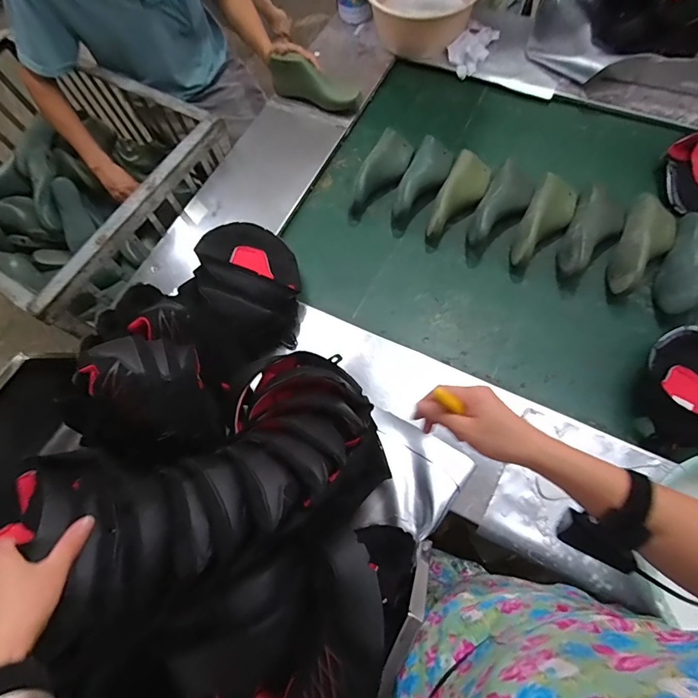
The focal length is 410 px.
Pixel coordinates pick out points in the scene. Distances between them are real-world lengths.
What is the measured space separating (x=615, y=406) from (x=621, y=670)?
0.645 metres

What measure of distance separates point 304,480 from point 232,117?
43.89 inches

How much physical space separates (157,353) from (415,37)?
1033 mm

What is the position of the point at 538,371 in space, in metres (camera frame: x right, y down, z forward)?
(0.372, 0.045, 0.802)

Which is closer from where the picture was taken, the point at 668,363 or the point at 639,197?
the point at 668,363

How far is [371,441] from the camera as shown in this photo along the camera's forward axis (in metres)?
0.672

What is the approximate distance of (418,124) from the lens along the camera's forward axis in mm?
1064

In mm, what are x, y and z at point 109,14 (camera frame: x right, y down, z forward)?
(-550, -769, 937)

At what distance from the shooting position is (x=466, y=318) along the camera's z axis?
85.0cm

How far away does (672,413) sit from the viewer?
0.671 m

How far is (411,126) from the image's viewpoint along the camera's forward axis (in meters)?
1.067

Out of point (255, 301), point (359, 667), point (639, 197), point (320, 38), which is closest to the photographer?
point (359, 667)

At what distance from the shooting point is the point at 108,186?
1.136 m

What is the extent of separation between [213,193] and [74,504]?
785 mm

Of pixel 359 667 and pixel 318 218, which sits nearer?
pixel 359 667

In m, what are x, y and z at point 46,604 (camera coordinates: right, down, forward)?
(-0.254, 0.215, 0.343)

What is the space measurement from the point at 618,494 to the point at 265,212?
33.85 inches

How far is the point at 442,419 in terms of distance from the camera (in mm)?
437

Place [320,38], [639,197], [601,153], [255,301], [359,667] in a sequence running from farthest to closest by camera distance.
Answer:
[320,38], [601,153], [639,197], [255,301], [359,667]

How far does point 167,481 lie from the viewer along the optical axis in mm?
467

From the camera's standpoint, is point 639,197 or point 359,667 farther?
point 639,197

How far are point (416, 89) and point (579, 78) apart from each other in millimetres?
391

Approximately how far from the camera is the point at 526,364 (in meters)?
0.807
